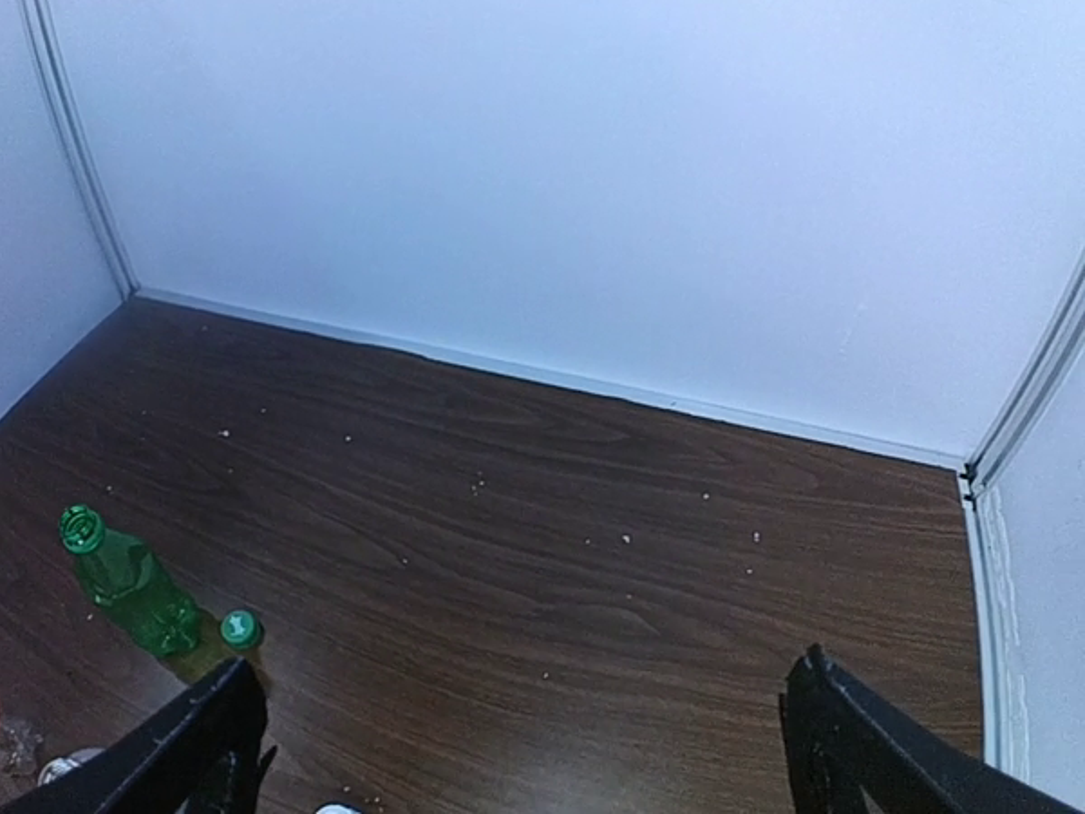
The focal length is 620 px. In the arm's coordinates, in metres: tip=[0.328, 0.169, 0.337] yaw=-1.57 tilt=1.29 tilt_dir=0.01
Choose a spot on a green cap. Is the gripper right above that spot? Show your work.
Green cap: pixel (239, 628)
Going straight down, the gripper lands: below the picture
Gap right in the picture ~ -0.229 m
Gap up in the picture ~ 0.160 m
Picture right, in the arm's axes = (cos(yaw), sin(yaw)) = (cos(-1.57), sin(-1.57)) = (0.001, -1.000)
Picture up, in the arm's axes = (-sin(yaw), cos(yaw)) = (1.000, 0.001)
Move = gap right * picture right + gap up * picture up = -0.229 * (0.001, -1.000) + 0.160 * (1.000, 0.001) = (0.160, 0.229) m
Goal = tip + move = (0.328, 0.169) + (0.160, 0.229) = (0.488, 0.398) m
Length of the move = sqrt(0.160**2 + 0.229**2) = 0.279 m
Lined up (within 0.02 m)? 0.279 >= 0.02, so no
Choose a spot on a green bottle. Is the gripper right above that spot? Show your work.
Green bottle: pixel (122, 577)
Going straight down, the gripper lands: below the picture
Gap right in the picture ~ -0.274 m
Gap up in the picture ~ 0.139 m
Picture right, in the arm's axes = (cos(yaw), sin(yaw)) = (cos(-1.57), sin(-1.57)) = (0.001, -1.000)
Picture up, in the arm's axes = (-sin(yaw), cos(yaw)) = (1.000, 0.001)
Move = gap right * picture right + gap up * picture up = -0.274 * (0.001, -1.000) + 0.139 * (1.000, 0.001) = (0.139, 0.274) m
Goal = tip + move = (0.328, 0.169) + (0.139, 0.274) = (0.467, 0.443) m
Length of the move = sqrt(0.139**2 + 0.274**2) = 0.307 m
Lined up (within 0.02 m)? 0.307 >= 0.02, so no
